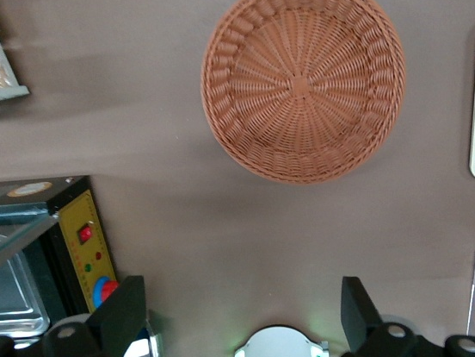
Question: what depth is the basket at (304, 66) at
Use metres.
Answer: 0.509 m

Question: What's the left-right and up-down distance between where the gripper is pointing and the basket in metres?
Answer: Right: 0.065 m, up: 0.156 m

